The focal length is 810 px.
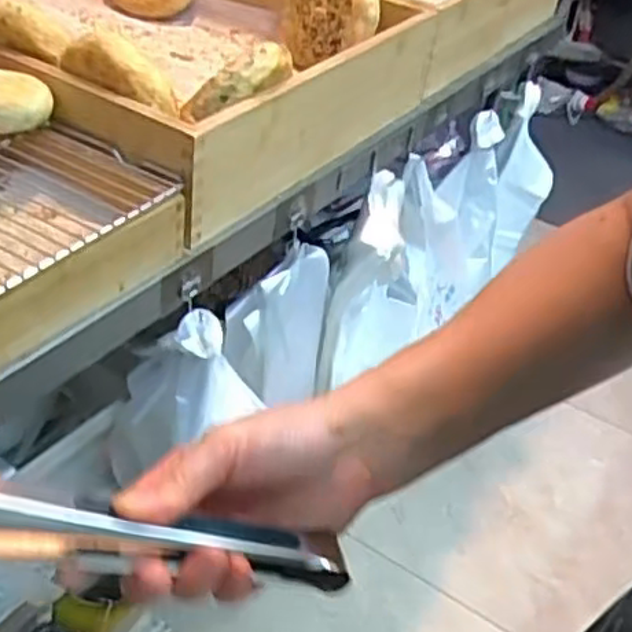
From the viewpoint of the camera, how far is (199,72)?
3.065ft

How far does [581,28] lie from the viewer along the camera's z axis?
8.765 feet

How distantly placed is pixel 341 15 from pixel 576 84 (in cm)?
202.5

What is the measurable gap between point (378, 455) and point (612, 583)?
3.966 feet

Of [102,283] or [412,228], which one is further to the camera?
[412,228]

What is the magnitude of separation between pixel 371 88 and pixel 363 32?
0.735ft

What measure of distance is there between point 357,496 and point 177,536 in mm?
86

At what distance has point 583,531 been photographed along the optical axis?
1439 millimetres

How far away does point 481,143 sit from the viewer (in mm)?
1092

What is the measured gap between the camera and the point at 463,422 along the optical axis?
1.280 feet

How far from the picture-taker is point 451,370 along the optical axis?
391 mm

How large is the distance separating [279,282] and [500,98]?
48.5 centimetres

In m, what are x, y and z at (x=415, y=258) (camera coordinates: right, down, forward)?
(0.129, -0.073, 1.100)

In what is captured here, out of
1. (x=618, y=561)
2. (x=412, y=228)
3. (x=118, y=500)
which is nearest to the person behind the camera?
(x=118, y=500)

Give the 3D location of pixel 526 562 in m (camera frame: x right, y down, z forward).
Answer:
(0.353, 0.418, 1.383)

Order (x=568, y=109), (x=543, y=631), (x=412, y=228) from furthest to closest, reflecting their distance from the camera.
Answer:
(x=568, y=109)
(x=543, y=631)
(x=412, y=228)

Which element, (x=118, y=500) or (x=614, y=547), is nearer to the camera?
(x=118, y=500)

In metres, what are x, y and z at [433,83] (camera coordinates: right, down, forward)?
(0.150, -0.302, 1.111)

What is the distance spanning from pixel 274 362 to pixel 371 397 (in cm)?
47.3

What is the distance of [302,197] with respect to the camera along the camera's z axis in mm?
778

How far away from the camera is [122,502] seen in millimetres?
327

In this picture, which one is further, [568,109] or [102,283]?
[568,109]

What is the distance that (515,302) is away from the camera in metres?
0.41
